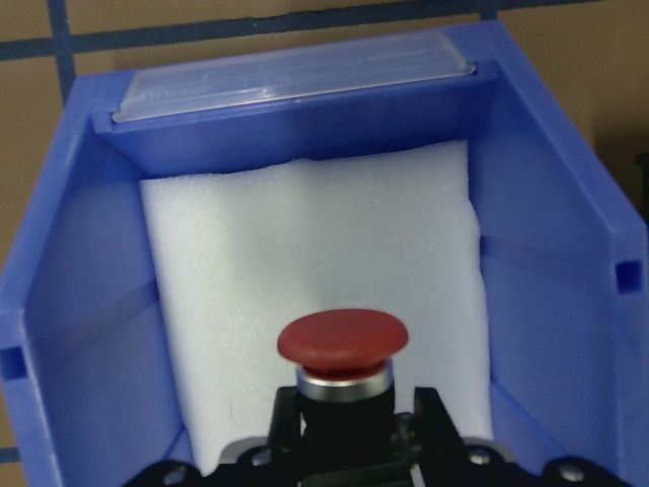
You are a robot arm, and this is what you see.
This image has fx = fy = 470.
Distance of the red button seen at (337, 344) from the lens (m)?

Approximately 0.140 metres.

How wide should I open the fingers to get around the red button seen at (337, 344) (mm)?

It's about 41 millimetres across.

